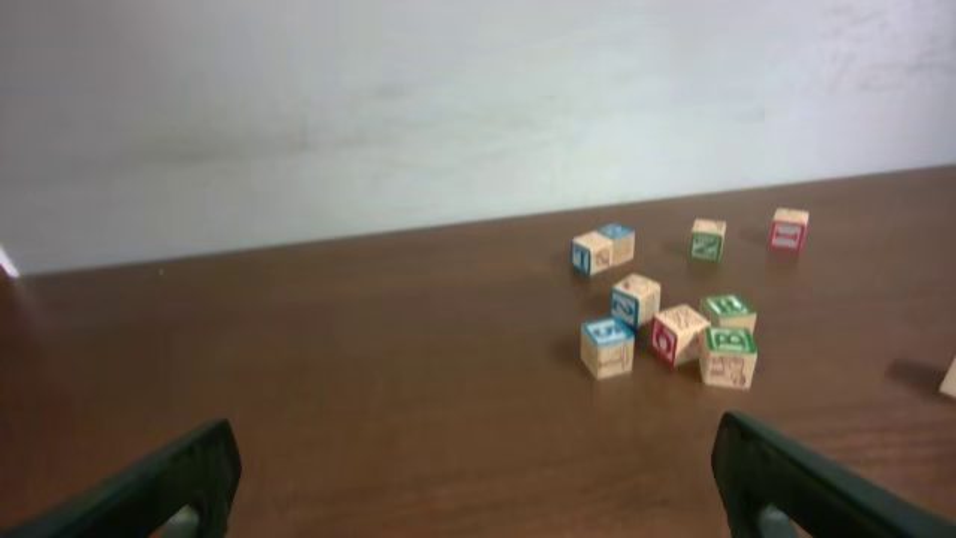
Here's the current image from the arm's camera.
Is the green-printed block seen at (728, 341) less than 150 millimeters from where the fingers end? No.
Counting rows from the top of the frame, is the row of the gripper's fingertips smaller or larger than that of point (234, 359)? Larger.
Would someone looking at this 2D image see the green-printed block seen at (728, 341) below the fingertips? No.
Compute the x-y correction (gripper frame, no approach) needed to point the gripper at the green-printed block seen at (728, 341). Right 175 millimeters / down 122 millimeters.
